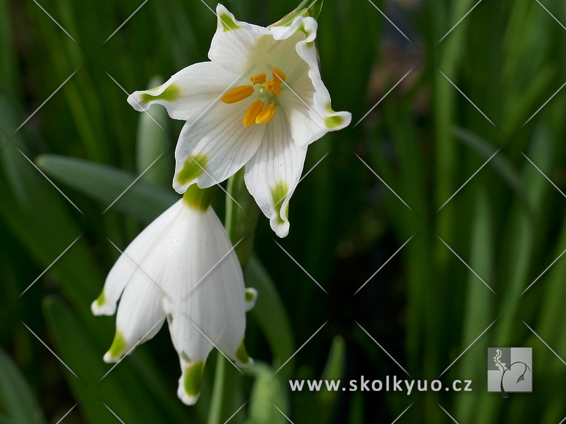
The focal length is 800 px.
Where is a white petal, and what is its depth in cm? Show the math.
Location: (206, 295)
Edge pixels: (203, 361), (211, 209)
Size in pixels = sqrt((211 - 203)^2 + (361 - 209)^2) = 152 px
True size ≈ 1.6 cm
Depth = focal length * true size / size in pixels = 800 * 1.6 / 152 = 8.4 cm
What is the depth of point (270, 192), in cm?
7.6
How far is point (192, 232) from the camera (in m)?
0.08
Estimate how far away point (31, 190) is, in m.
0.12
